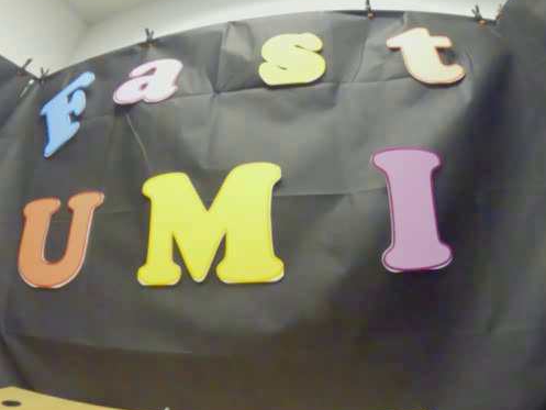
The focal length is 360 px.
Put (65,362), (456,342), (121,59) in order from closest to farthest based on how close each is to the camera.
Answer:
1. (456,342)
2. (65,362)
3. (121,59)

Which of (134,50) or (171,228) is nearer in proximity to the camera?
(171,228)

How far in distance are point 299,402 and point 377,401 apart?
165 mm

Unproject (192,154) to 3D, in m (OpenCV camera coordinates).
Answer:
(-0.205, -0.152, 0.881)

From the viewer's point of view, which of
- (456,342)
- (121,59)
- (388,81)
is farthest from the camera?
(121,59)

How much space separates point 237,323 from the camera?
26.68 inches

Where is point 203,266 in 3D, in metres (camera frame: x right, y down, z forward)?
(-0.153, 0.148, 0.744)

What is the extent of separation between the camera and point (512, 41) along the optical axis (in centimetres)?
80.9

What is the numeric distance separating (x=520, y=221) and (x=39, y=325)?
49.30 inches

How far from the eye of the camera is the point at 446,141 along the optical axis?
0.75 meters

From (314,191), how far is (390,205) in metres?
0.17

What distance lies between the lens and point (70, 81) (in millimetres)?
1197

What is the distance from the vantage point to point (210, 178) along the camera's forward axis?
84.3cm

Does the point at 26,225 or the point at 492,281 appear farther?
the point at 26,225

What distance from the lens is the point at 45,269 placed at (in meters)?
0.82

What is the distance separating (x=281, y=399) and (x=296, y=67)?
98.5 cm

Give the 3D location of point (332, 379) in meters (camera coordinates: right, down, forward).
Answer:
(0.117, 0.395, 0.616)

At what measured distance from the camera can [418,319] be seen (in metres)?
0.62

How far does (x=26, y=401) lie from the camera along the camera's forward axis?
597 millimetres

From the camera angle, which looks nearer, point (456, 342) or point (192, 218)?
point (456, 342)

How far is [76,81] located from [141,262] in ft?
3.20

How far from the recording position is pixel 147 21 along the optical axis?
1.36 meters

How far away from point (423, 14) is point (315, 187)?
2.851 ft
